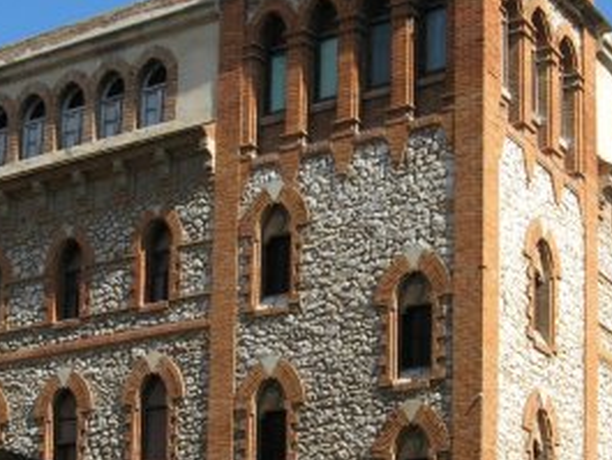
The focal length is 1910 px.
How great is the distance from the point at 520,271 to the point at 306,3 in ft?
18.5

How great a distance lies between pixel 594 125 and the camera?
3325 centimetres

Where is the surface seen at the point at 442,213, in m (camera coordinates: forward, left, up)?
(29.08, -2.07, 0.25)

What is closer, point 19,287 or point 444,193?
point 444,193

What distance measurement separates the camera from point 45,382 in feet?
110

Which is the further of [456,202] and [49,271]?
[49,271]

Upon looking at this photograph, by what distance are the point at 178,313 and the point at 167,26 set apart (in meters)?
5.01

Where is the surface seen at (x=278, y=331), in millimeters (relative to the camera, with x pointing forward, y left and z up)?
(30419, 442, -1619)

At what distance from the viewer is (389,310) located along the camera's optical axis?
29.2 meters

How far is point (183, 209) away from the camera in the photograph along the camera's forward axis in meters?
32.3

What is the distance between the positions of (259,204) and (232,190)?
0.62m

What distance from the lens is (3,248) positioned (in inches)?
1377

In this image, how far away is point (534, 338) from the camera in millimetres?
29941

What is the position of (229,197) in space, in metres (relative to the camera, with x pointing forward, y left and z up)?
(31.46, 1.26, 0.53)

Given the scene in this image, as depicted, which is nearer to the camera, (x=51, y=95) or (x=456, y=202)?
(x=456, y=202)

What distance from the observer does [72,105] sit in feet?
114

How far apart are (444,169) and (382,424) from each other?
3.99 meters

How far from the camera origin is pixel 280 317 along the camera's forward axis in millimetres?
30449

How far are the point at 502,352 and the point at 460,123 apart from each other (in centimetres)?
354

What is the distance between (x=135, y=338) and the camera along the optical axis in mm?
32274

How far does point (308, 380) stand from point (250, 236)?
9.00 ft
